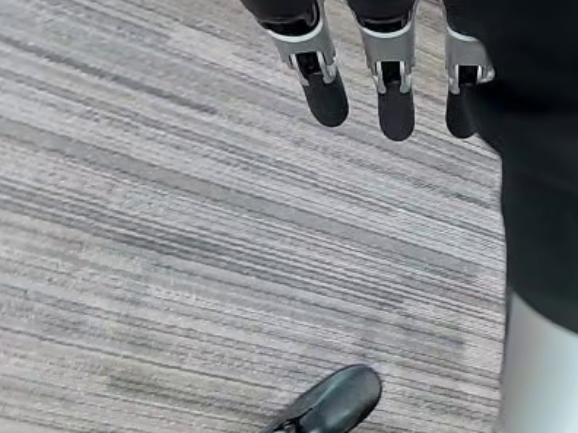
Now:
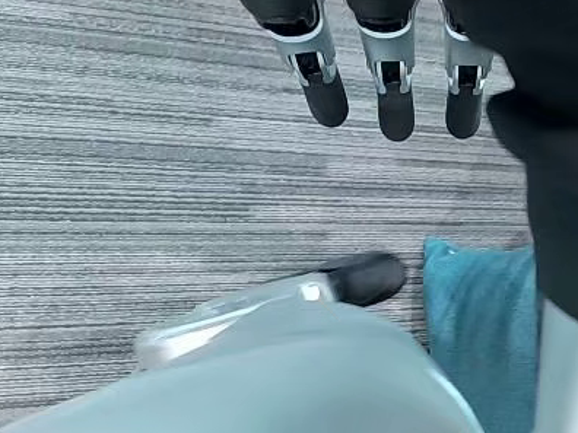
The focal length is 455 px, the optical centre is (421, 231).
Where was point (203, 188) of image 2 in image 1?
[373, 275]
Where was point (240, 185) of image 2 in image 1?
[404, 280]
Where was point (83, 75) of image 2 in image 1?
[302, 148]
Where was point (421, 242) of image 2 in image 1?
hidden
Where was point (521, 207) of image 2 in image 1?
out of view
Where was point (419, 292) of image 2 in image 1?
hidden
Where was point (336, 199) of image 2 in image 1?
[482, 312]
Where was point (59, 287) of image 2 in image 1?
[234, 340]
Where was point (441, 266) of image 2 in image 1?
hidden
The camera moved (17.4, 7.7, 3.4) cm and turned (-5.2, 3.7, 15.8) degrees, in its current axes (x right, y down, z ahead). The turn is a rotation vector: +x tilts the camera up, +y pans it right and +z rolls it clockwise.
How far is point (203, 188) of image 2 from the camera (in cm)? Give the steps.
Same point in image 1: (373, 275)
Lens distortion: small
With the camera's turn undone = (373, 275) rotated by (5.2, -3.7, -15.8) degrees = (352, 250)
Parallax in x = 352 - 203 = 149 px
Pixels from centre = 352 - 421 = -69 px
Depth = (focal length · move right - pixels from centre · move ahead) / parallax = (455 · 17.4 - (-69) · 3.4) / 149 = (7917 - (-234.6)) / 149 = 8151.6 / 149 = 54.7 cm
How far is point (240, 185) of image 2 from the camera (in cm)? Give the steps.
Same point in image 1: (404, 280)
Lens distortion: small
With the camera's turn undone = (404, 280) rotated by (5.2, -3.7, -15.8) degrees = (383, 246)
Parallax in x = 383 - 240 = 143 px
Pixels from centre = 383 - 421 = -38 px
Depth = (focal length · move right - pixels from centre · move ahead) / parallax = (455 · 17.4 - (-38) · 3.4) / 143 = (7917 - (-129.2)) / 143 = 8046.2 / 143 = 56.3 cm
